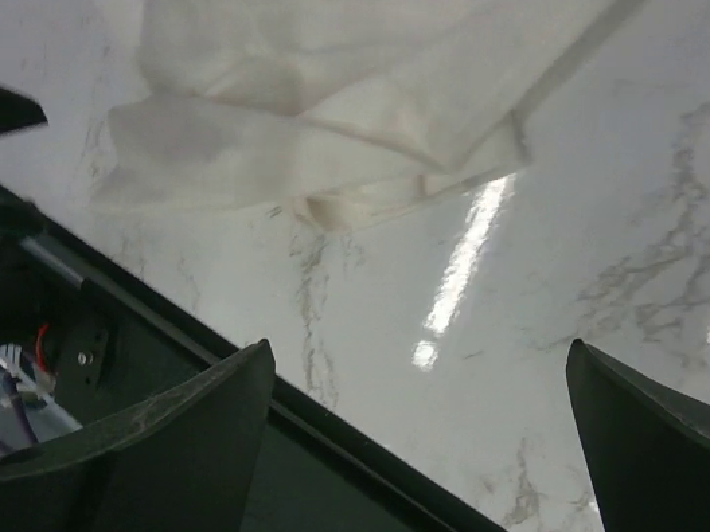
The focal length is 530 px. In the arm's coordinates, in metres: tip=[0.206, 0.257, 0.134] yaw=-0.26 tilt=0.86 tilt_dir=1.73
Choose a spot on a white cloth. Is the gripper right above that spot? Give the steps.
White cloth: at (324, 70)
Where the gripper would land: (526, 301)
Offset right in the image ≈ -0.115 m
Offset up in the image ≈ 0.125 m
Image right, in the arm's axes = (cos(yaw), sin(yaw)) = (cos(-0.26), sin(-0.26)) = (0.966, -0.257)
Image up, in the arm's axes = (-sin(yaw), cos(yaw)) = (0.257, 0.966)
Move = offset right × image right + offset up × image up = -0.115 × (0.966, -0.257) + 0.125 × (0.257, 0.966) = (-0.079, 0.150) m
Goal = tip + move = (0.206, 0.257) + (-0.079, 0.150) = (0.127, 0.407) m
Length of the move = √((-0.079)² + 0.150²) = 0.170 m
Lined up (within 0.02 m)? 0.170 ≥ 0.02, so no
